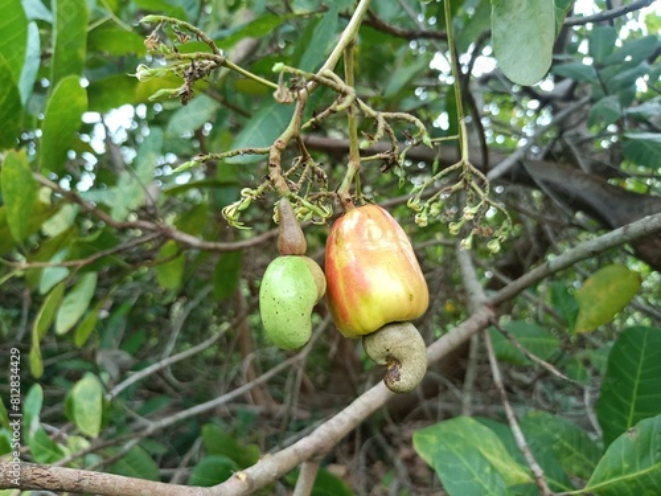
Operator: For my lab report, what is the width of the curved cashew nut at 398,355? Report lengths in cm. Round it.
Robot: Maybe 2 cm.
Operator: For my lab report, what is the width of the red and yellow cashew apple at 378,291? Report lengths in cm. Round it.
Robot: Maybe 5 cm.
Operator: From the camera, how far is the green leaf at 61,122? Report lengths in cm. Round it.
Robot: Roughly 68 cm.
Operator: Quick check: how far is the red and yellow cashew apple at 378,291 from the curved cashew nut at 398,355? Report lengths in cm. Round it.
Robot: It's about 3 cm.
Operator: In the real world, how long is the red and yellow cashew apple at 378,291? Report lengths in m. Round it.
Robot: close to 0.09 m
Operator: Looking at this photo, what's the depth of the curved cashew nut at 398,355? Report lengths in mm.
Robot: Close to 462 mm.
